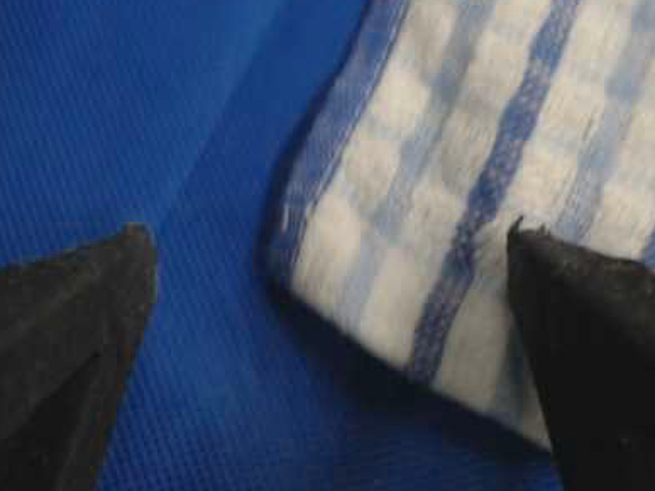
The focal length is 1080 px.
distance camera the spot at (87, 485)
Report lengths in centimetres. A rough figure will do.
14 centimetres
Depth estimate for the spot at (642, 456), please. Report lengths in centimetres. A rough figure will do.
13 centimetres
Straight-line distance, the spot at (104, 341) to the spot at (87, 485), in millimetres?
19 millimetres
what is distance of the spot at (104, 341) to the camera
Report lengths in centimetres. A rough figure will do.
14 centimetres
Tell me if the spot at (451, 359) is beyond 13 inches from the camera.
nope
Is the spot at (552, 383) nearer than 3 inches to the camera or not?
nope
